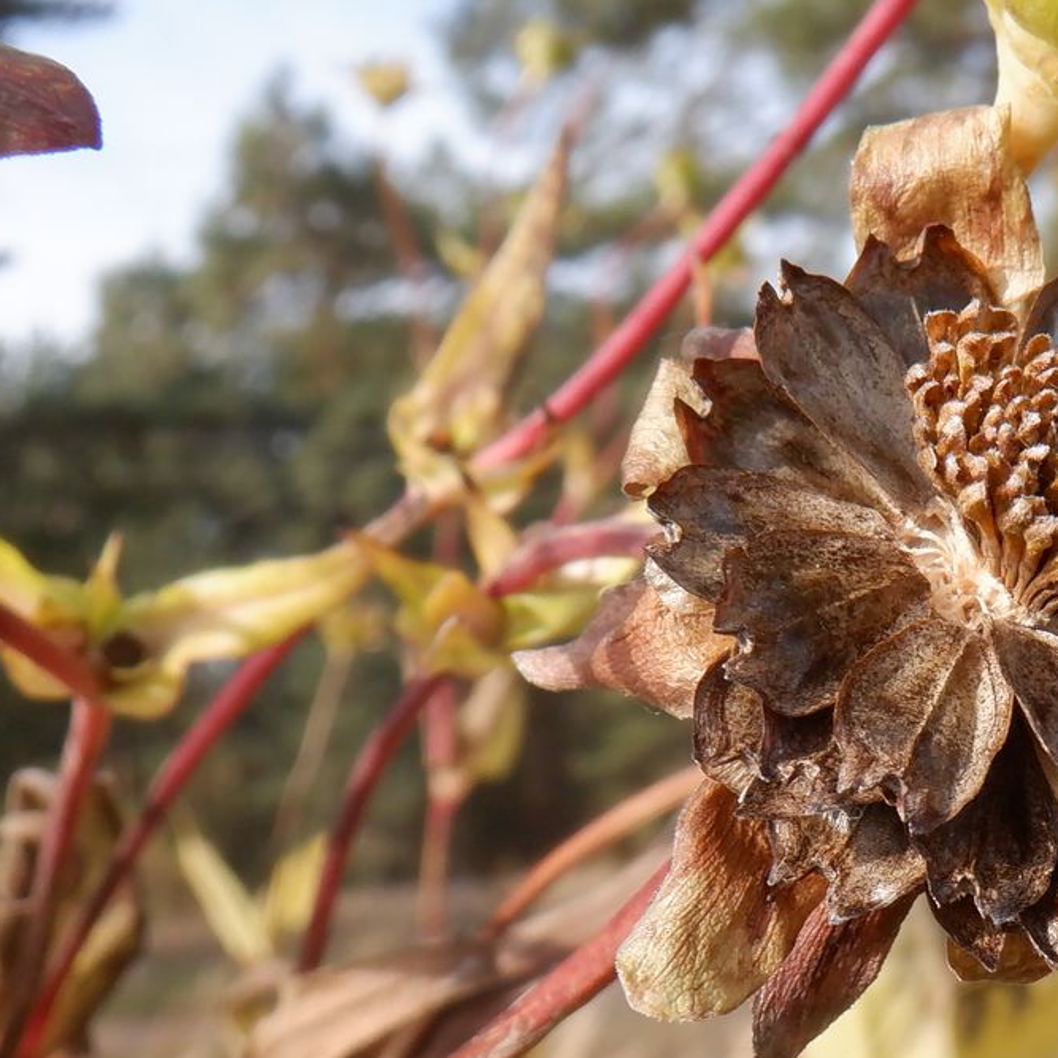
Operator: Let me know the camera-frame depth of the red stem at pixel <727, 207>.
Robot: 0.117 m
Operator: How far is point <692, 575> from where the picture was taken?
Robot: 0.092 m
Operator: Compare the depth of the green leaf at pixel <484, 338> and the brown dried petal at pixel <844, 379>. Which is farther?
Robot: the green leaf
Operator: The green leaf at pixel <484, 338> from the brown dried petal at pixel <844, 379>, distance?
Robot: 0.039 m
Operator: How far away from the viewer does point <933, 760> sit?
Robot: 0.091 m
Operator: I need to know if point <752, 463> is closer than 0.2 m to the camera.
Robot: yes
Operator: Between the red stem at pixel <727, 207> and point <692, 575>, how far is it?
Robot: 0.029 m
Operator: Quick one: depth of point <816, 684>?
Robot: 0.092 m
